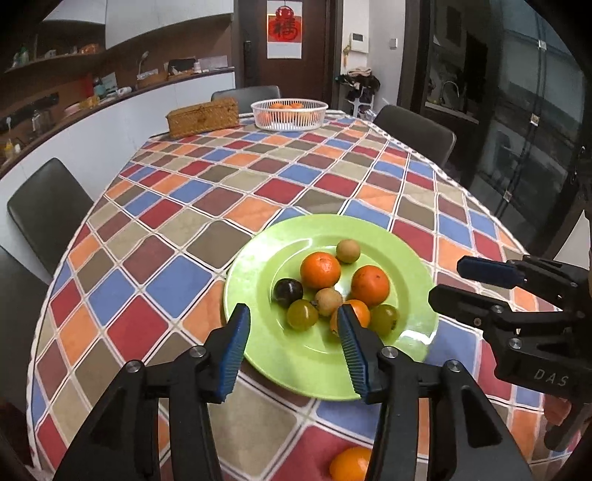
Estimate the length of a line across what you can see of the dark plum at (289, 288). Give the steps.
True size: about 2.8 cm
Edges: (274, 299), (300, 282)
Apparent size = sqrt((300 - 274)^2 + (299 - 282)^2) = 31 px
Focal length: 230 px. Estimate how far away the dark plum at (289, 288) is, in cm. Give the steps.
Distance from the camera = focal length * true size / apparent size = 230 * 2.8 / 31 = 20.8 cm
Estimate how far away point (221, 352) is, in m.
0.08
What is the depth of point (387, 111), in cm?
66.6
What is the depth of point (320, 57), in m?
1.61
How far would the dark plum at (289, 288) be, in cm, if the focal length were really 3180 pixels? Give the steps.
Distance from the camera = focal length * true size / apparent size = 3180 * 2.8 / 31 = 287.2 cm
